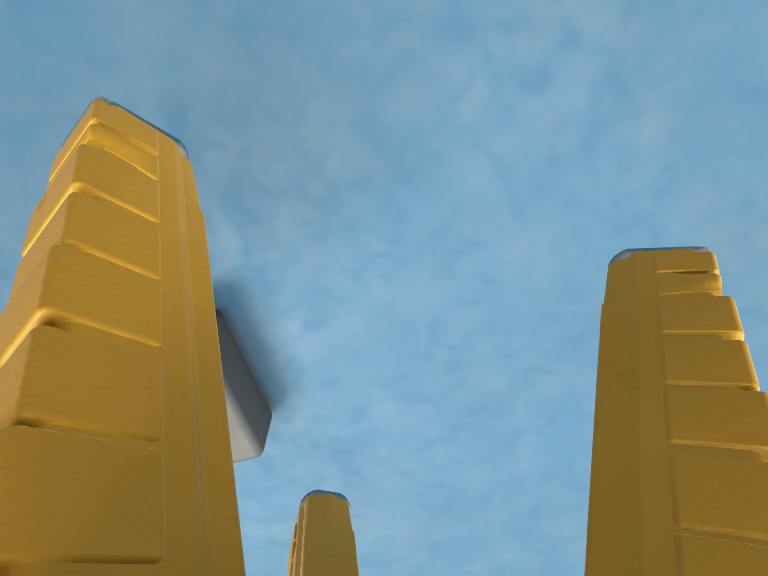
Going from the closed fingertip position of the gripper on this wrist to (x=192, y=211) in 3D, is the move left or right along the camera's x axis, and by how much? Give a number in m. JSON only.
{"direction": "left", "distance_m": 0.033}

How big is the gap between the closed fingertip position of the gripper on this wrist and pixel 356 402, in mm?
336

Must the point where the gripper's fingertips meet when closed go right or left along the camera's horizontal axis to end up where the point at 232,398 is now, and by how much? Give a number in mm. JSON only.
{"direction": "left", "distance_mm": 112}

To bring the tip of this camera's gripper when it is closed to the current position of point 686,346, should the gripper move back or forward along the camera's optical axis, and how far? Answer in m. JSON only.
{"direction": "back", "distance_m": 0.047}

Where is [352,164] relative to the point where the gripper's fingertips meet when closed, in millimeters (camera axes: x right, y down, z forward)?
(-20, -97, 222)

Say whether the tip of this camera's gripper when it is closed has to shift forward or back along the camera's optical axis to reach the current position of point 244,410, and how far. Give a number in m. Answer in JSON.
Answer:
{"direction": "forward", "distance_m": 0.265}

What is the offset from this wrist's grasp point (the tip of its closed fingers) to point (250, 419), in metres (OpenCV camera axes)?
(-0.103, 0.092, 0.271)

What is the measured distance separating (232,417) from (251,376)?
0.045 m

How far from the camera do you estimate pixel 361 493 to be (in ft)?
1.686

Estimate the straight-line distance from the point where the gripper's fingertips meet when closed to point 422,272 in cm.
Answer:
26.6

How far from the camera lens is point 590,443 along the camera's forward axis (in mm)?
488

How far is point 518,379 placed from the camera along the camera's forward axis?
45.0 centimetres

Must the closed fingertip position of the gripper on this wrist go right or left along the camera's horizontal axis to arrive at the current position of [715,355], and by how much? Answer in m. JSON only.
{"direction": "right", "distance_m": 0.057}

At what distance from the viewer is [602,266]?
0.399 metres

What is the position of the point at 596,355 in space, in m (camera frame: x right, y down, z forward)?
(0.181, 0.058, 0.439)

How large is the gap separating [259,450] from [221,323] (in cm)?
10.7

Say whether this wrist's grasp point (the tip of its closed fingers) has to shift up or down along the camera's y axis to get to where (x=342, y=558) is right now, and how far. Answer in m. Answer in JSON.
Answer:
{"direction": "down", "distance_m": 0.056}

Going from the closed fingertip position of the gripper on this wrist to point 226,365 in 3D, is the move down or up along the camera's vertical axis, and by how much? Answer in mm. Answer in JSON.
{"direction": "down", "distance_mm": 47}

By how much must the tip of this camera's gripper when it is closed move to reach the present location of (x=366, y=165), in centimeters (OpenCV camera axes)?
(-1.0, -9.7, 22.2)

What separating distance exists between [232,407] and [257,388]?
47 mm
